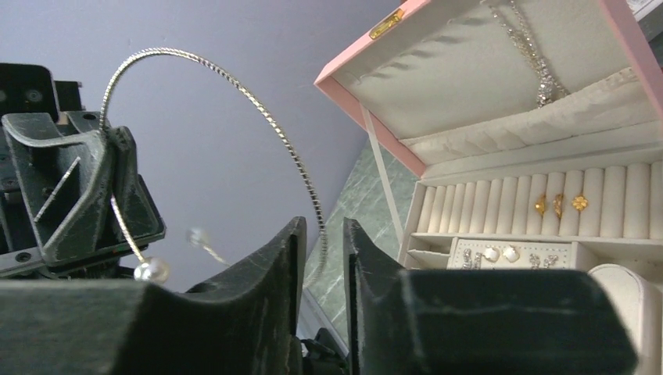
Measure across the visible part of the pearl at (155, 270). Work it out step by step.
True size ~ 1.5 cm
Opposite edges: (136, 267), (168, 272)
Size in the image = sqrt((168 - 136)**2 + (272 - 267)**2) = 32 px
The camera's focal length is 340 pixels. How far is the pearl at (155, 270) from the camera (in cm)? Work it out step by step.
Distance = focal length * true size / size in the image = 340 * 1.5 / 32 = 15.9 cm
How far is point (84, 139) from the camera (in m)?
0.152
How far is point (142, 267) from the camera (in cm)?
15.9
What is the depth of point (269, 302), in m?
0.082
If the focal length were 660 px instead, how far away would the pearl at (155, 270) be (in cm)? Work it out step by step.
Distance = focal length * true size / size in the image = 660 * 1.5 / 32 = 30.9 cm
